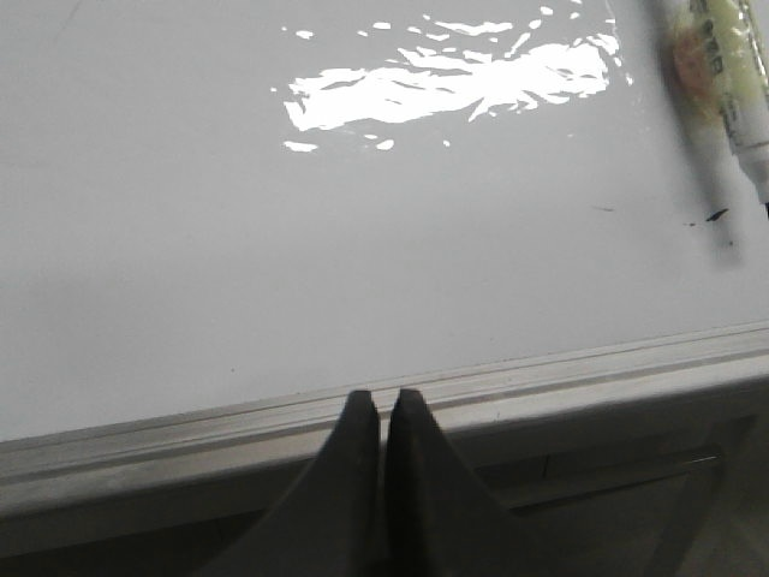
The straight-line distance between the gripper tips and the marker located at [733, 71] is seventeen centimetres.
